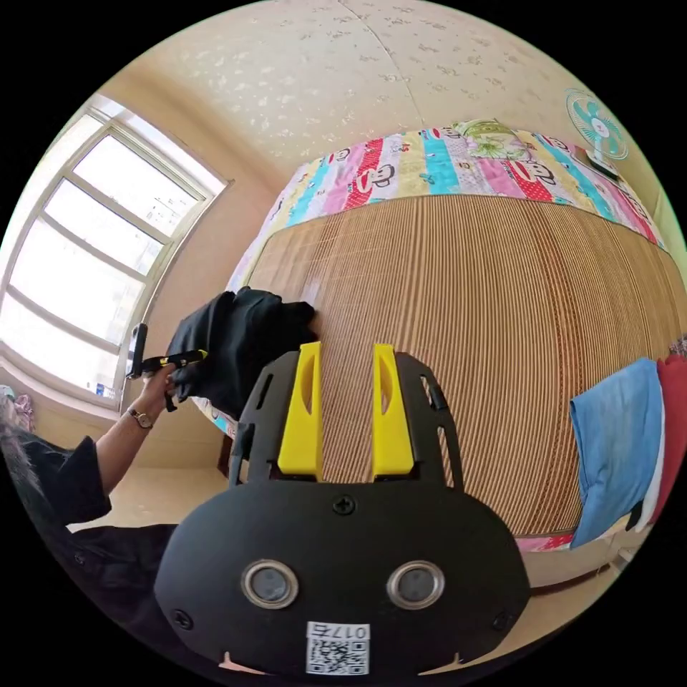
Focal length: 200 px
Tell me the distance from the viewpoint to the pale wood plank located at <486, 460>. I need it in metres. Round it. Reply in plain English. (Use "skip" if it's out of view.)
skip
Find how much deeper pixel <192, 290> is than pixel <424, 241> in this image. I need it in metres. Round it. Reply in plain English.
The camera's distance to pixel <192, 290> is greater than its distance to pixel <424, 241> by 0.57m.
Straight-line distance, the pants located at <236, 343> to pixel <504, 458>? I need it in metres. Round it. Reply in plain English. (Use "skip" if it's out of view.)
Pixel <504, 458> lies at a distance from the pants located at <236, 343> of about 0.59m.
